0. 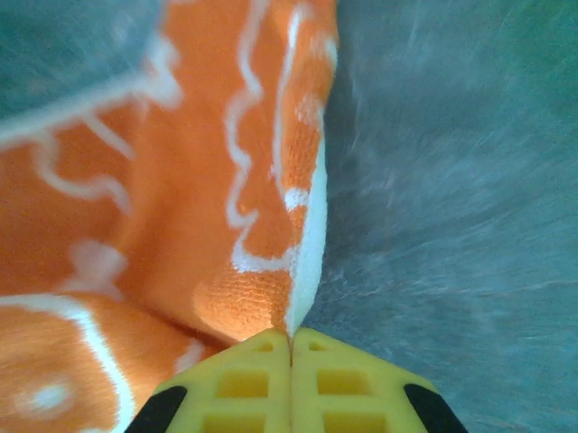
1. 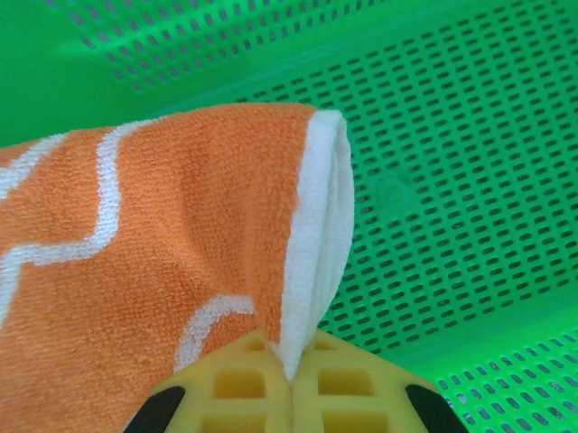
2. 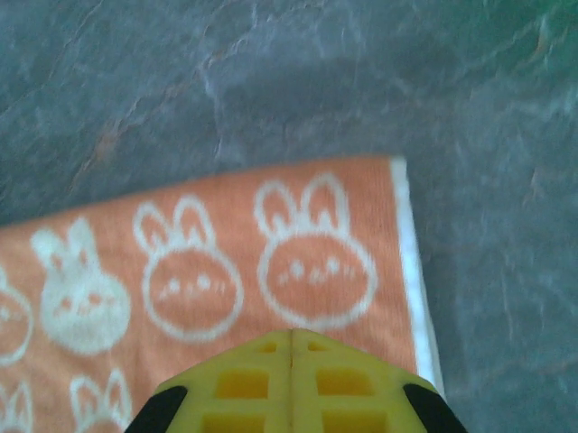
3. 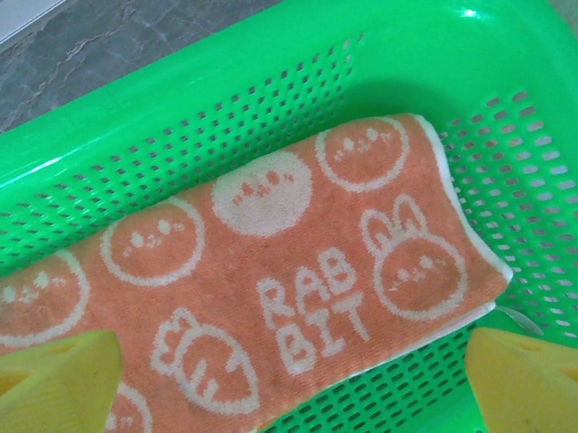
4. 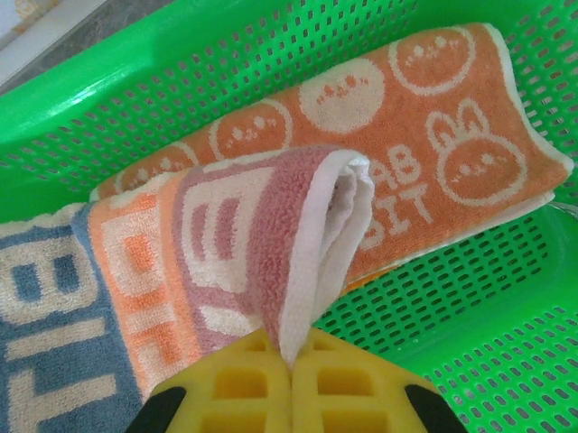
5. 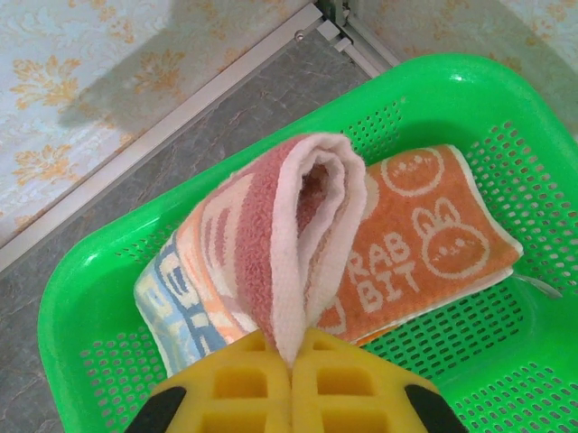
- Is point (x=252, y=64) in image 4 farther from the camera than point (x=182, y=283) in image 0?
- yes
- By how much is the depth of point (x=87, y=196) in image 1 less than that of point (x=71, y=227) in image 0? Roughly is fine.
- 3 in
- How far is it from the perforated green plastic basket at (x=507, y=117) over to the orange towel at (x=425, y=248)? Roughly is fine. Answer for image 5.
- approximately 4 in
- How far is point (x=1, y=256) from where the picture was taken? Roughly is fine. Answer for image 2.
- approximately 7 in
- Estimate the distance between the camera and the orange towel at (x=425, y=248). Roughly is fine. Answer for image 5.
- approximately 11 in
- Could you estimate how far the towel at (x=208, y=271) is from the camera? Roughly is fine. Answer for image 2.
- approximately 6 in
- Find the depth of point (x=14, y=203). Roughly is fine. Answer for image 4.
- approximately 7 in
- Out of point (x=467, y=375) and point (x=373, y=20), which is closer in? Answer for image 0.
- point (x=467, y=375)
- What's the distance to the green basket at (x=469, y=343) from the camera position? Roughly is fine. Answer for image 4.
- approximately 9 in
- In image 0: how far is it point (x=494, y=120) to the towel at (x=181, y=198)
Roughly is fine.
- approximately 6 in
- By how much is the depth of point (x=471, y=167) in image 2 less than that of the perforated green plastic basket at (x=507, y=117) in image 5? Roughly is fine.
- 4 in
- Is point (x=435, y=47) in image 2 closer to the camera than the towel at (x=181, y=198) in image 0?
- yes
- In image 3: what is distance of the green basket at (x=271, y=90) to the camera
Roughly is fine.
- approximately 6 in
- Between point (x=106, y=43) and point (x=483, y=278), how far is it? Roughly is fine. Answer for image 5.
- approximately 14 in
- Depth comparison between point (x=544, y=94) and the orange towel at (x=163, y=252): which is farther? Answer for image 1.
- point (x=544, y=94)
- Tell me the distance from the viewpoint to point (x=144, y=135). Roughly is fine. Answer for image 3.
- approximately 5 in
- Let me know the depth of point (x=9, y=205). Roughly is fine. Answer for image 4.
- approximately 7 in
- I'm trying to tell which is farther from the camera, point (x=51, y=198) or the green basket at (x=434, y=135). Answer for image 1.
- the green basket at (x=434, y=135)
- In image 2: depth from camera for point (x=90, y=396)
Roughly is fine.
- approximately 7 in
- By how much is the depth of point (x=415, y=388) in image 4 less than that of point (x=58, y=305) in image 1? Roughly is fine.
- 2 in
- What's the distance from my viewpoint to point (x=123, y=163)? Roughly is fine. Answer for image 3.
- approximately 5 in
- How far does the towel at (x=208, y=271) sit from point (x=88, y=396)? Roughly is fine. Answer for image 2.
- approximately 4 in
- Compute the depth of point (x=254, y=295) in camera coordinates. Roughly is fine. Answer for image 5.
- approximately 3 in
